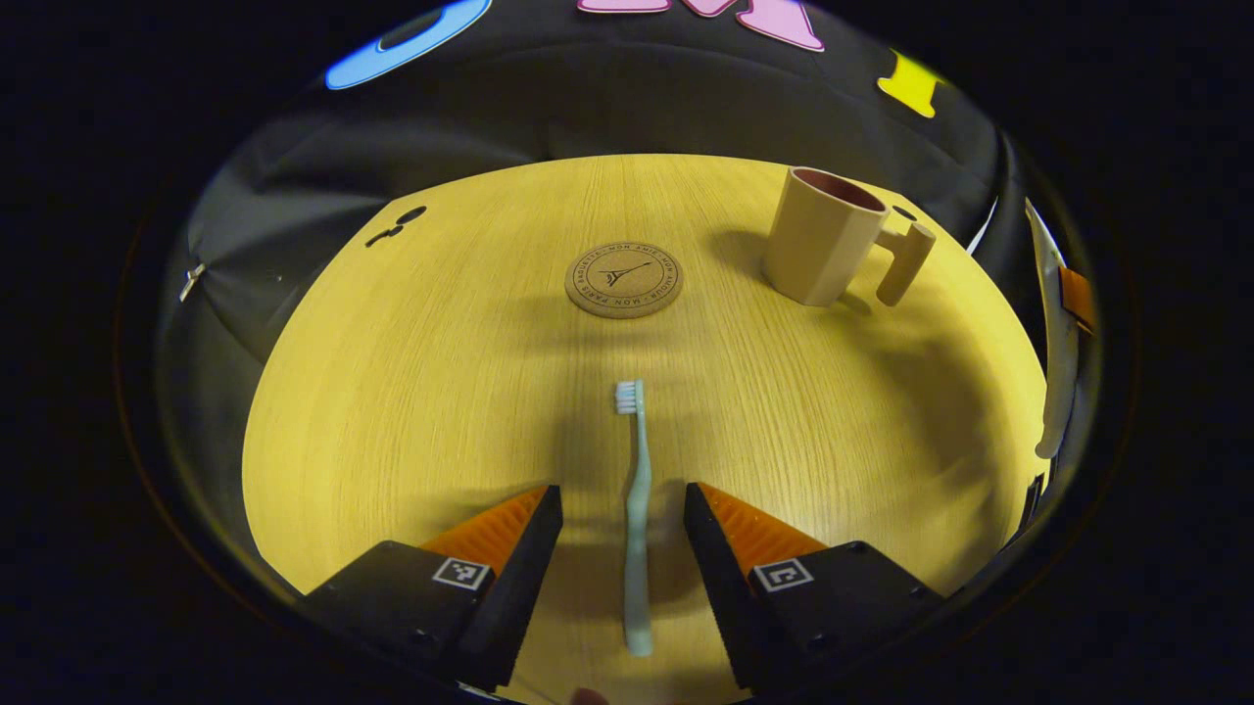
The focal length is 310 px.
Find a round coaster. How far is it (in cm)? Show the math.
Location: (624, 277)
Opposite edges: (565, 280), (682, 280)
Size in the image = 682 - 565 = 117 px
Actual size ≈ 9.0 cm
Depth = focal length · actual size / size in the image = 310 · 9.0 / 117 = 23.8 cm
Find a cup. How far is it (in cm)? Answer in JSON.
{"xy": [829, 213], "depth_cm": 13.8}
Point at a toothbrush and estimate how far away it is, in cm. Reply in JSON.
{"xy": [629, 393], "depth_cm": 17.2}
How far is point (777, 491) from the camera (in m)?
0.139
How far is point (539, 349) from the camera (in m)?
0.197
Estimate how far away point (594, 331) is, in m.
0.205
